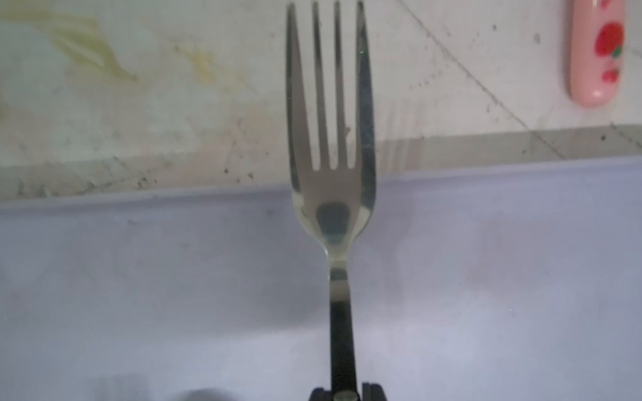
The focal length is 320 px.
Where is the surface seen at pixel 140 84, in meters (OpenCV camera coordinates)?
(-0.061, -0.036, 0.118)

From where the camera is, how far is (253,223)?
122mm

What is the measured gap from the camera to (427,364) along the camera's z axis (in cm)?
12.7

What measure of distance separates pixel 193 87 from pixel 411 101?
3.00 inches

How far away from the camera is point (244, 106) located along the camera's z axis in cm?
11.7

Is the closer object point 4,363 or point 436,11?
point 436,11

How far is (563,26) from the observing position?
0.110 metres

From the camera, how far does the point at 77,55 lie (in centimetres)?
11.8

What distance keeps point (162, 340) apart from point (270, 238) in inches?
2.33

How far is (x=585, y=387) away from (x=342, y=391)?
120mm

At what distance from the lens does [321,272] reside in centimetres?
12.3

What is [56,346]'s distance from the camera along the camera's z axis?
130 mm

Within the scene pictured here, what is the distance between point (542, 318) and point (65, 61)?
0.199m

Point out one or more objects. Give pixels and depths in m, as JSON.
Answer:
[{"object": "lilac tray", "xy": [585, 292], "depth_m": 0.120}]

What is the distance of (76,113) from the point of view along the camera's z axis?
12.0cm

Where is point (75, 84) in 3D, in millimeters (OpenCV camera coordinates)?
(-83, -36, 119)
